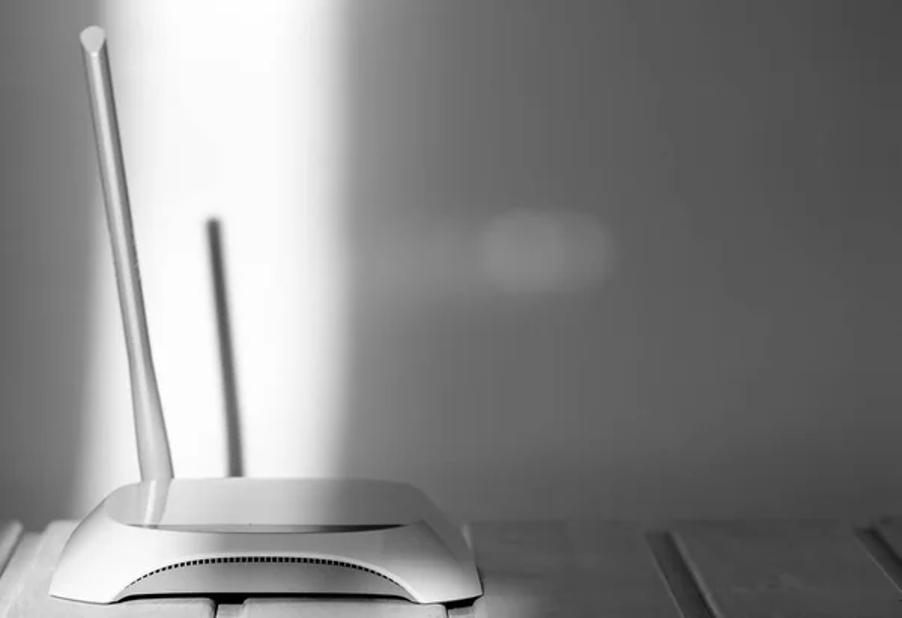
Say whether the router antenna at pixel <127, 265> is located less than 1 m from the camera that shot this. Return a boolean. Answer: true
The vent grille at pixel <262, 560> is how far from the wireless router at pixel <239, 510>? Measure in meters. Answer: They're about 0.030 m apart.
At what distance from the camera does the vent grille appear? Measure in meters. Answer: Somewhere near 0.821 m.
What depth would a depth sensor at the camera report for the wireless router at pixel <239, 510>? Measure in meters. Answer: The depth is 0.843 m.
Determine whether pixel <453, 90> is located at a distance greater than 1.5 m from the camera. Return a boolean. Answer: false
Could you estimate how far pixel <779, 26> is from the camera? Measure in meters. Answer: Maybe 0.933 m.
